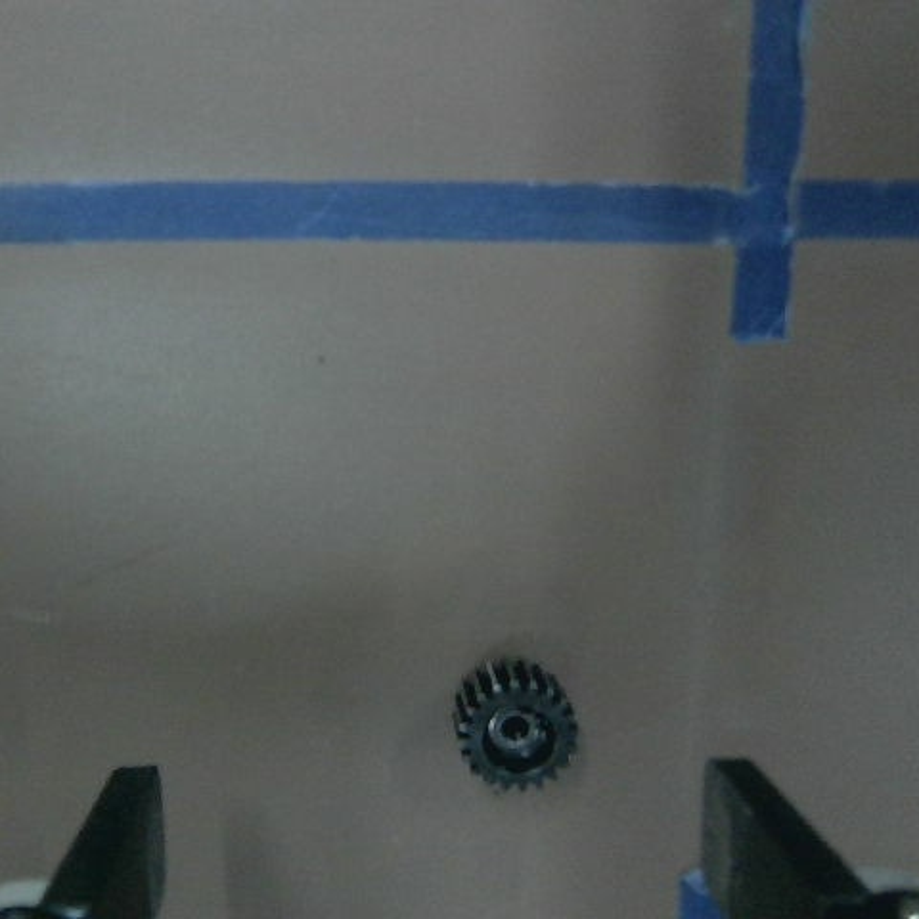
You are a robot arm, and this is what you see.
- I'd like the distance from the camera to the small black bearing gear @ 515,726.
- 16.4 cm, roughly.
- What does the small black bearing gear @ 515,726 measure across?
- My estimate is 2.1 cm.
